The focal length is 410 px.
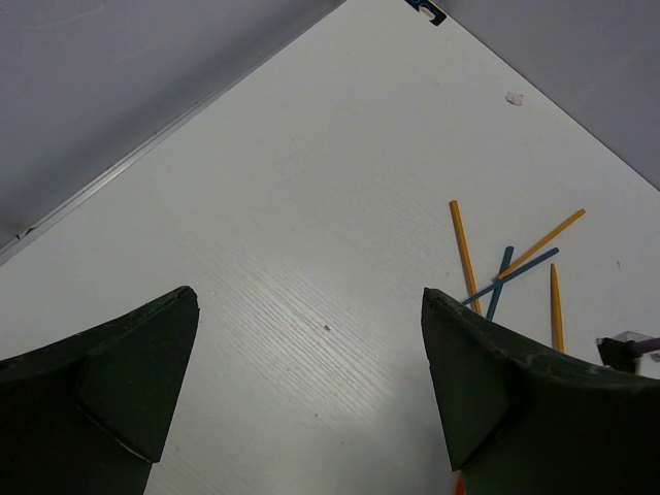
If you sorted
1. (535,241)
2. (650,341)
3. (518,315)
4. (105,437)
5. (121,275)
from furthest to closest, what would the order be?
(535,241) → (518,315) → (121,275) → (650,341) → (105,437)

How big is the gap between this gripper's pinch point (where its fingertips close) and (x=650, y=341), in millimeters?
241

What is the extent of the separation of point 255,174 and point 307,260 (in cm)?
10.8

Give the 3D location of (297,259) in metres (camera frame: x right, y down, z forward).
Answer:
(-0.025, 0.008, 0.411)

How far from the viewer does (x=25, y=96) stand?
0.297 m

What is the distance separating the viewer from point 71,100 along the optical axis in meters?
0.335

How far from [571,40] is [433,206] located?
1.030ft

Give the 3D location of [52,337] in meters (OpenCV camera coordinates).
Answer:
(-0.224, 0.072, 0.332)

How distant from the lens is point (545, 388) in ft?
0.214

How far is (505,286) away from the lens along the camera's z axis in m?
0.466

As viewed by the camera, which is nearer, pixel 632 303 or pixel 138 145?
pixel 138 145

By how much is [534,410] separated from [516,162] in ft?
1.768

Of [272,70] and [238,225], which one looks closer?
[238,225]

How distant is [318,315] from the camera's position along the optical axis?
0.397 metres

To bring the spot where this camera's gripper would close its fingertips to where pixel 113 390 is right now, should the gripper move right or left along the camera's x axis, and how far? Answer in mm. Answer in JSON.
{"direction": "left", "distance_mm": 42}

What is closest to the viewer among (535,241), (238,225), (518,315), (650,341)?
(650,341)

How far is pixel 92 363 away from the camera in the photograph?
0.083 m

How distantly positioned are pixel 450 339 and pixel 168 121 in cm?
41.0

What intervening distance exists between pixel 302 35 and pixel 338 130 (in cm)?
14.6

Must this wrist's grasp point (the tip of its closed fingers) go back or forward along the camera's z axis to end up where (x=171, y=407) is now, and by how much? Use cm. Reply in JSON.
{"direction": "back", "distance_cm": 2.4}

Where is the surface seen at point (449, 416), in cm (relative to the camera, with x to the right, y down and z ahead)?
(3.7, 4.8, 11.6)

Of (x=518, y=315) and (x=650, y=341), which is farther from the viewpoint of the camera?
(x=518, y=315)

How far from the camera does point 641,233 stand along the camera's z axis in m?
0.554

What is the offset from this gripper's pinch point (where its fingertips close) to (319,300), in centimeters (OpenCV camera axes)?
(0.2, 3.2, 25.3)

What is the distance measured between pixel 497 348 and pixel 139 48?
396 mm

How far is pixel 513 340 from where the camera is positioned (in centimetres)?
9.4

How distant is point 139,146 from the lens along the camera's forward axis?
1.358 feet
